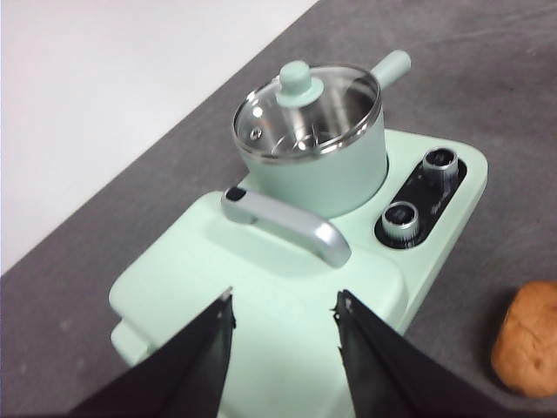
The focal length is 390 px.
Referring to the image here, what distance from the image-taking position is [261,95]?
0.453 metres

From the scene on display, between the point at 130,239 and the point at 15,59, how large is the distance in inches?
11.76

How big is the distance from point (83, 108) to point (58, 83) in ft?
0.165

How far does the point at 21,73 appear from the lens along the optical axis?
0.567 metres

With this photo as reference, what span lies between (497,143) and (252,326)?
1.252 ft

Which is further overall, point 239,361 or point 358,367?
point 239,361

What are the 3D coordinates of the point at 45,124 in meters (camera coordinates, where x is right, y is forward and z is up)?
(-0.366, 0.607, 0.131)

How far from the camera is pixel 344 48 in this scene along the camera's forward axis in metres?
0.782

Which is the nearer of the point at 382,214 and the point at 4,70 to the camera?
the point at 382,214

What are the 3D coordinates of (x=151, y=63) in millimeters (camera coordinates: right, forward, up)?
(-238, 710, 262)

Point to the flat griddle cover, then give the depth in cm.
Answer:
(262, 297), 33.6 cm

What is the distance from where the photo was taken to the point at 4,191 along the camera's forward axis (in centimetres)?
59.0

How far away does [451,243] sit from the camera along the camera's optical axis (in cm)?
36.7

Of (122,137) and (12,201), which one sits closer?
(12,201)

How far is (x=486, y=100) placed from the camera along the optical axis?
55.4 cm

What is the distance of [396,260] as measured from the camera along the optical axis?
0.356m

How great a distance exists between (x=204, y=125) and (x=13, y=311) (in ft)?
1.373

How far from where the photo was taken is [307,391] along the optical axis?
27.3 cm
